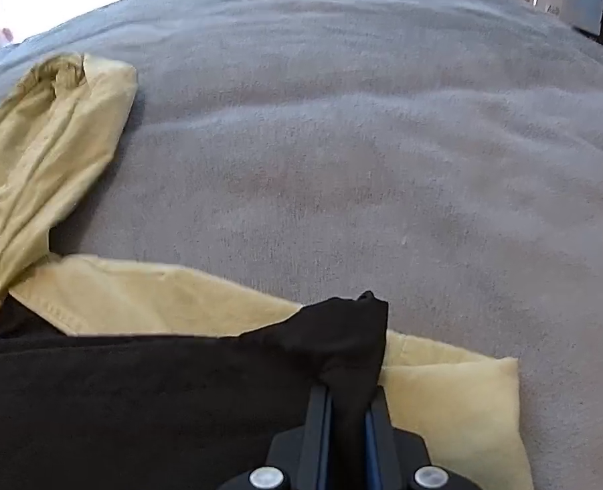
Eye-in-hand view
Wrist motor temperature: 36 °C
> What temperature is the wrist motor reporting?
36 °C
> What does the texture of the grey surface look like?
It looks soft and slightly fuzzy, like a plush blanket, with a few gentle creases.
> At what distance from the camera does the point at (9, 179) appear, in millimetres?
About 227mm from the camera.
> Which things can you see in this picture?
I can see a black piece of fabric, a pale yellow piece of clothing or cloth, a grey fabric surface and the two jaws of a gripper.
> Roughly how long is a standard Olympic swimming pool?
An Olympic swimming pool is 50 metres long.
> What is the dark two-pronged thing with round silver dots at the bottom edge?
A gripper's jaws
